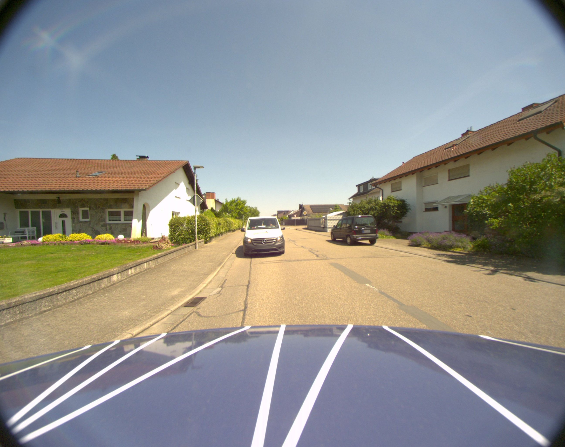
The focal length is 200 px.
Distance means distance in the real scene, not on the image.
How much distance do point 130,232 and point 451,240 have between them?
19.1 meters

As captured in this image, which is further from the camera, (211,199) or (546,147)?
(211,199)

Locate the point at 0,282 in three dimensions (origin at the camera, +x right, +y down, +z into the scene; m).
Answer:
(-8.22, 1.64, 5.76)

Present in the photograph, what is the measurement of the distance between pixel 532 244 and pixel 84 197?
22979 mm

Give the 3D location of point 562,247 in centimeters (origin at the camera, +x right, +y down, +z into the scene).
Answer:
(805, 63, 573)

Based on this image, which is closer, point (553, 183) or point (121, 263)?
point (553, 183)

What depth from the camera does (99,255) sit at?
31.0 feet

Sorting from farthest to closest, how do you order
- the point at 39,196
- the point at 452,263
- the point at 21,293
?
the point at 39,196
the point at 452,263
the point at 21,293

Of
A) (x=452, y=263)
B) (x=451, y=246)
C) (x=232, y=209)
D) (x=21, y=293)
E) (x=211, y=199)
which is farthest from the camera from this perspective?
(x=211, y=199)

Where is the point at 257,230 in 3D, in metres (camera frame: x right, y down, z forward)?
(-1.28, 0.25, 9.72)

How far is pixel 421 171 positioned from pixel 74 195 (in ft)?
81.1

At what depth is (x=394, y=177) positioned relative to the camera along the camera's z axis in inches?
719

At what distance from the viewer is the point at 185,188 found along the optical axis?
21.0 meters

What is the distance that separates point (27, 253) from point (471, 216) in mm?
21270

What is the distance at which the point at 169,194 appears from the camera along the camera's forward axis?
17009mm

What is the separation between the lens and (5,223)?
12.5 meters

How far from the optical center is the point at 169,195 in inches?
670

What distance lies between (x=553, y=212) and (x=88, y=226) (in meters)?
22.3

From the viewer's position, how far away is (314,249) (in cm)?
1178

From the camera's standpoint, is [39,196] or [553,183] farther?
[39,196]

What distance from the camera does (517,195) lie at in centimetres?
603

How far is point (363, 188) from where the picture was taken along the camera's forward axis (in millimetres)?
36430

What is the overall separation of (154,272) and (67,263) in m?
4.52
